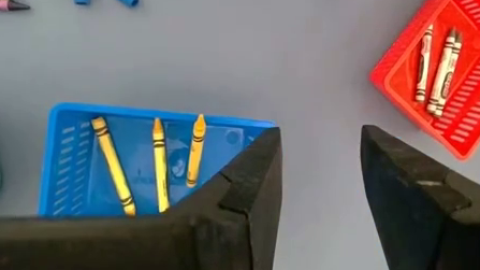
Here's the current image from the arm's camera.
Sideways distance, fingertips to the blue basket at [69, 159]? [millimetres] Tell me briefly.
Around 165 mm left.

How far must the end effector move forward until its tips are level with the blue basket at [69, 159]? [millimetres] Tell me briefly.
Approximately 114 mm.

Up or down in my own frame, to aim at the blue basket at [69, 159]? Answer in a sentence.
Go down to aim at the blue basket at [69, 159].

